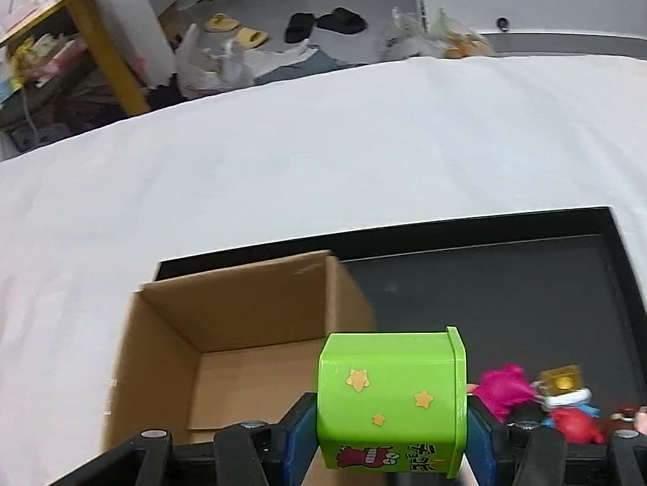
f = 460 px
<question>Does the lime-green box at (390, 392) stay within the width that fits between gripper fingers opened to 0.022 meters? Answer yes or no.</question>
<answer>no</answer>
<question>What depth direction, closer to the camera or farther from it, takes the cardboard box at (220, 348) to the lime-green box at (390, 392)?</question>
<answer>closer</answer>
<question>which direction does the cardboard box at (220, 348) have to move sideways to be centered in the pic?</question>
<answer>right</answer>
<question>Which way, left or right, should the cardboard box at (220, 348) be dragged across the image to reach the lime-green box at (390, 392)?</question>
<answer>right</answer>
